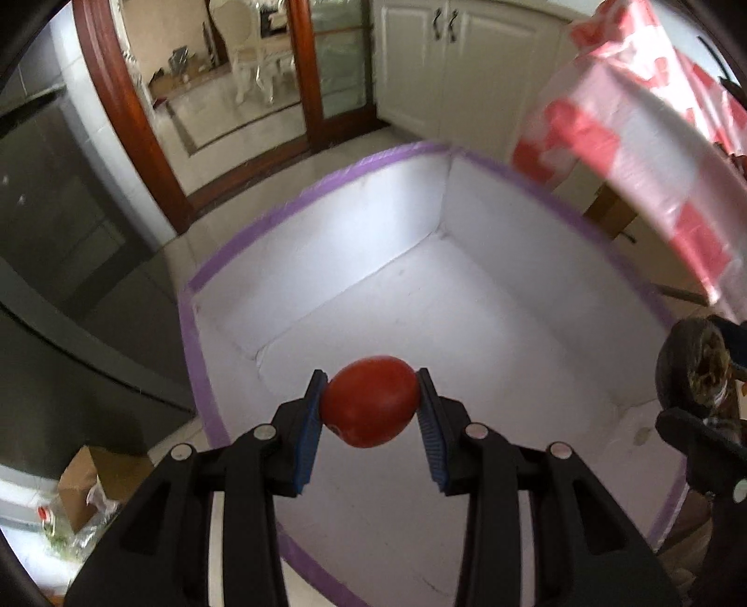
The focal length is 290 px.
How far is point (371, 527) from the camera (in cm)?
16.7
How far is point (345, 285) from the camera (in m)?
0.262
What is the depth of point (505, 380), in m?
0.220
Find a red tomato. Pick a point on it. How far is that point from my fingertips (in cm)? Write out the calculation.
Where the fingertips would meet: at (371, 381), depth ≈ 13.1 cm
Red tomato: at (372, 399), depth ≈ 9.4 cm
Forward = object depth - fingertip depth = 9.4 - 13.1 = -3.7 cm
Right of the fingertips ≈ 0.0 cm
Down from the fingertips ≈ -0.3 cm
Distance = √(forward² + right² + down²) = √((-3.7)² + 0.0² + (-0.3)²) = 3.7 cm
